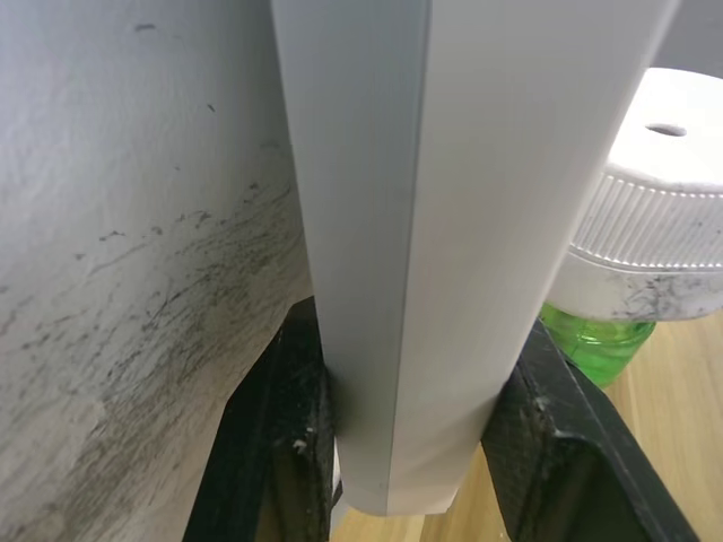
[INFO] distance camera to pixel x=61, y=411: 6.4 centimeters
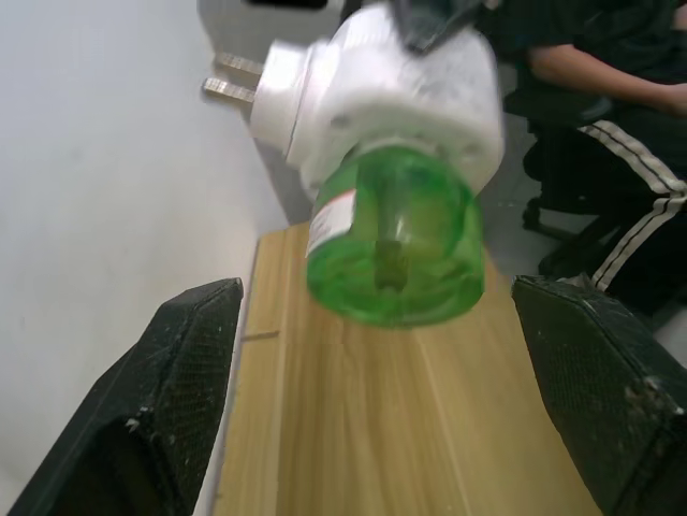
[INFO] distance camera to the bottle @ x=392, y=231: 9.5 centimeters
